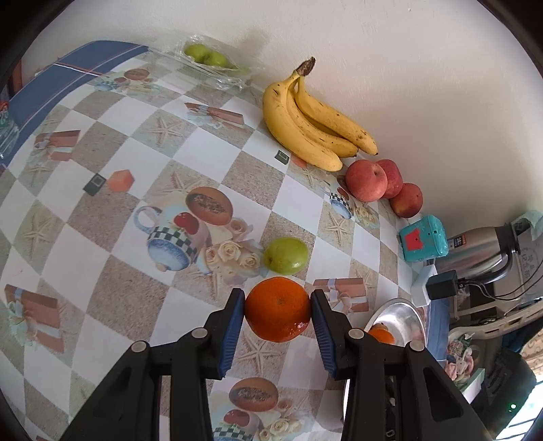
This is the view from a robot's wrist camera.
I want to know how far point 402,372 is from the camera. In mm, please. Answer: Around 59 mm.
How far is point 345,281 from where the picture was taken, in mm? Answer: I'd estimate 264 mm.
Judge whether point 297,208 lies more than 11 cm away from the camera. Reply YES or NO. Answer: YES
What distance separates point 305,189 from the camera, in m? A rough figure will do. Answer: I'd estimate 0.28 m.
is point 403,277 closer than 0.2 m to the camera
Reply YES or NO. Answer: NO
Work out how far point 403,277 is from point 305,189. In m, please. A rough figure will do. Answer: About 0.26 m apart.
